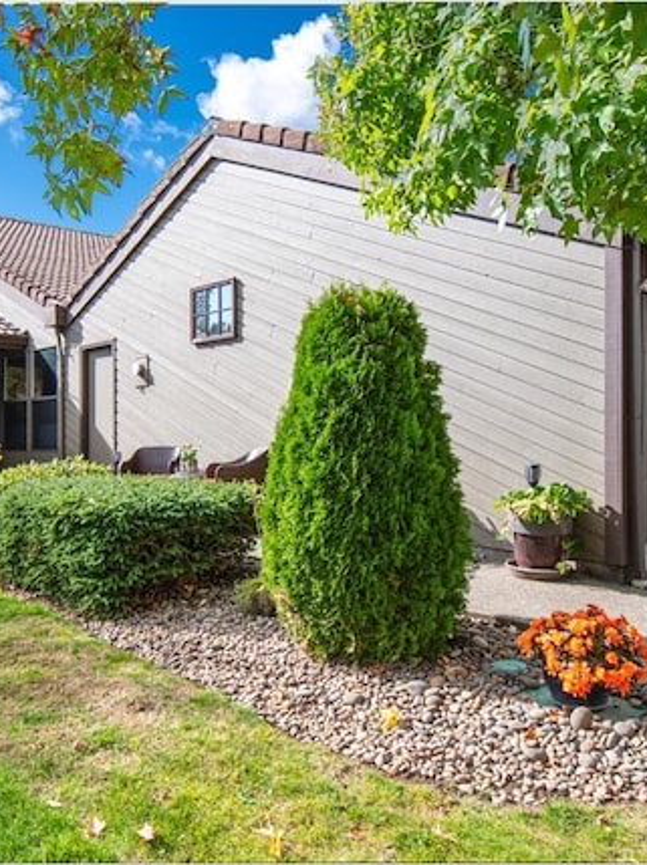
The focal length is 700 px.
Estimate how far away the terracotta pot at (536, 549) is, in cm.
566.0
